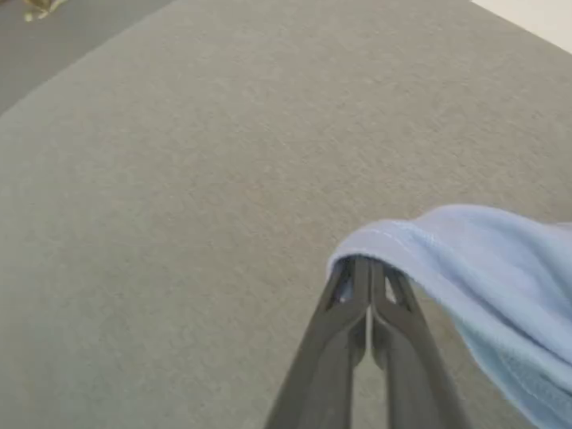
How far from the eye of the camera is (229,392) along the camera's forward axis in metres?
0.232

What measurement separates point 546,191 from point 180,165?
0.867 ft

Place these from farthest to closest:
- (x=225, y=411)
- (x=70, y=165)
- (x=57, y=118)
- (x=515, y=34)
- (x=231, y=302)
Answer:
(x=57, y=118), (x=70, y=165), (x=515, y=34), (x=231, y=302), (x=225, y=411)

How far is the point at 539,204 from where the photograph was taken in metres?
0.221

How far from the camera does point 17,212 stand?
0.365 metres

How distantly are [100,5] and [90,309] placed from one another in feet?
4.365

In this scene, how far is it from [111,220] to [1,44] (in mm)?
1433

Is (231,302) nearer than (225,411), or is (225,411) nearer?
(225,411)

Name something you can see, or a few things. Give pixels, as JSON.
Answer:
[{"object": "garment", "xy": [560, 311]}]

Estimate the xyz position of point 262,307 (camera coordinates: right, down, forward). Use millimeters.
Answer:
(-14, 57, 246)

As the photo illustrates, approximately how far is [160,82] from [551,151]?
0.336 metres

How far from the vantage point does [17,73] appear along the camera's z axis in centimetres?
128.0

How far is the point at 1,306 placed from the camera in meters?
0.328

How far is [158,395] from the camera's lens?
24.8 centimetres

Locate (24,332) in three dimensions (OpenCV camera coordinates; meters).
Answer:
(-0.184, 0.084, 0.308)

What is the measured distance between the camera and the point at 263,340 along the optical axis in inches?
9.34

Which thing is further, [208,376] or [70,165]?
[70,165]

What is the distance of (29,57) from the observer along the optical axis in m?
1.301
